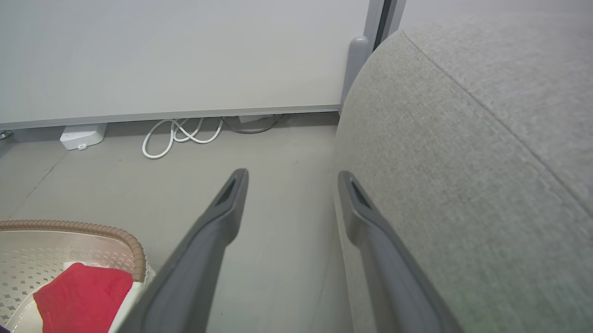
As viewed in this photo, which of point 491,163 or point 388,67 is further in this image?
point 388,67

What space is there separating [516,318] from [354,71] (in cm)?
51.6

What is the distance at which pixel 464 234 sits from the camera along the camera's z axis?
0.098 meters

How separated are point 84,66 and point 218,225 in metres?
0.601

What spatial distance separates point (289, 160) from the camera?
0.554 metres

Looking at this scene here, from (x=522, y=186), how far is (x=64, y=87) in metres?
0.740

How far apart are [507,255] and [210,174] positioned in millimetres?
520

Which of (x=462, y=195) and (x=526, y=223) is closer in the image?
(x=526, y=223)

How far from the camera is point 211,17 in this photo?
413 millimetres

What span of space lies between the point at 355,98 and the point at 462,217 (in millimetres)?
180

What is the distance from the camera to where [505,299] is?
7.8cm

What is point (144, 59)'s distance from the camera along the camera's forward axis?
456mm

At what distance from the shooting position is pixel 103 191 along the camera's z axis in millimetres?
484

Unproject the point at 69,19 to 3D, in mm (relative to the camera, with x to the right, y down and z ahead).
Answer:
(-413, -268, 388)

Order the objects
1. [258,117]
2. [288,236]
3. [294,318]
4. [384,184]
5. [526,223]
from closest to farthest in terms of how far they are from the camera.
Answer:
[526,223]
[384,184]
[294,318]
[288,236]
[258,117]

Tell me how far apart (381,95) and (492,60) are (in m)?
0.077

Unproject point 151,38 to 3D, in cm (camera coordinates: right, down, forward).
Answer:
(-27.7, -24.7, 42.8)

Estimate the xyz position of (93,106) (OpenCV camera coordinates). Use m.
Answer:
(-0.475, -0.139, 0.519)

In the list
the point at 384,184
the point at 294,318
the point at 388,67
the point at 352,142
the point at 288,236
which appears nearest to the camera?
the point at 384,184

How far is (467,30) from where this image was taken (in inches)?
6.55

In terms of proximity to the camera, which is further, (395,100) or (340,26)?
(340,26)

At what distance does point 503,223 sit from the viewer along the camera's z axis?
8.6 centimetres

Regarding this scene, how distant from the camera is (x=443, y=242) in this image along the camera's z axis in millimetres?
107
